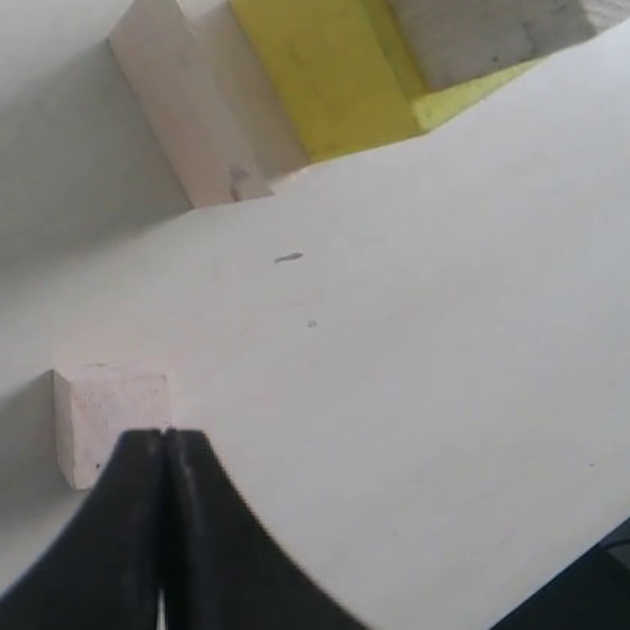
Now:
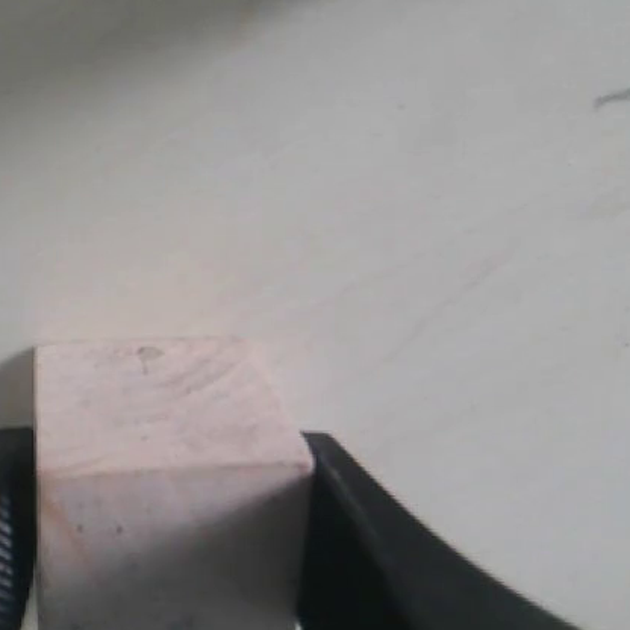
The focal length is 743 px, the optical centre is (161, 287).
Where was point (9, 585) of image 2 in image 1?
on the gripper
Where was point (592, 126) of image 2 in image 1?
[274, 272]
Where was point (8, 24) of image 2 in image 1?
[48, 238]
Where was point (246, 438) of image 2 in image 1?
[143, 375]
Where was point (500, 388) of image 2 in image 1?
[261, 390]
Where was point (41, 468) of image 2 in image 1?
[69, 382]
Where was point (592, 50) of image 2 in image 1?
[267, 244]
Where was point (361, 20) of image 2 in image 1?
[176, 234]
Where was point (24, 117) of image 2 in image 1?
[53, 271]
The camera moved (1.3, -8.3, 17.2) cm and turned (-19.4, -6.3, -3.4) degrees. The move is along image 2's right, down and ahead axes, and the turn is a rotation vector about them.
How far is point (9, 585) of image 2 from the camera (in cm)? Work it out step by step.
Same point in image 1: it moves with the camera, so can't triangulate
Depth ≈ 9.1 cm
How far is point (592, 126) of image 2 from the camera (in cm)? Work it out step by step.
Same point in image 1: (274, 272)
Lens distortion: small
With the camera's turn undone = (274, 272) rotated by (19.4, 6.3, 3.4) degrees = (379, 15)
Disparity in x = 379 - 592 = -213 px
Pixels from centre = 379 - 161 = 218 px
Depth = (focal length · move right - pixels from centre · move ahead) / disparity = (743 · 1.3 - 218 · 17.2) / (-213) = (965.9 - 3749.6) / (-213) = -2783.7 / (-213) = 13.1 cm
